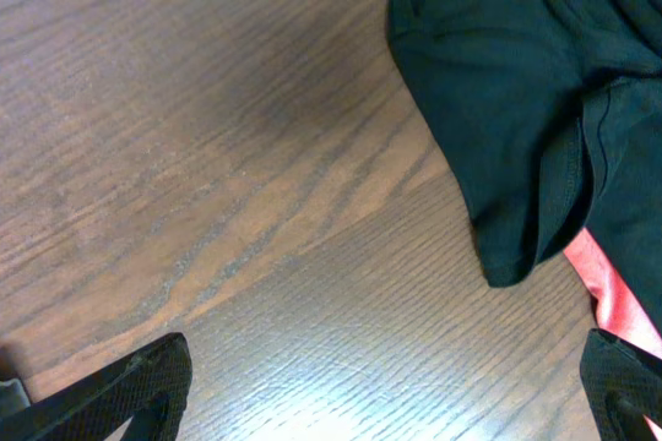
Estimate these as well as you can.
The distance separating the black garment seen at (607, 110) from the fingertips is nine inches.
